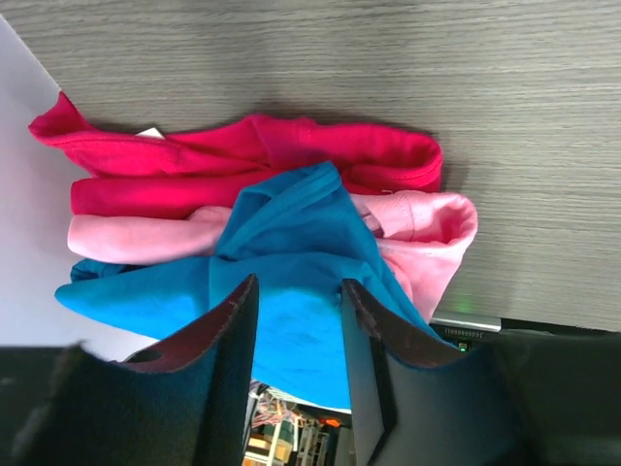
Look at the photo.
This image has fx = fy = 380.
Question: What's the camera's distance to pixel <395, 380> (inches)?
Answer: 2.4 inches.

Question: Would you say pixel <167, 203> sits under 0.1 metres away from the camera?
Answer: No.

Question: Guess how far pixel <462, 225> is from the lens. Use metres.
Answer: 0.186 metres.

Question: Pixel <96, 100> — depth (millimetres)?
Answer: 213 millimetres.

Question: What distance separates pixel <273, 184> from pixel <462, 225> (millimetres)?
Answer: 95 millimetres.

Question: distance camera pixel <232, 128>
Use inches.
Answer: 7.8 inches.

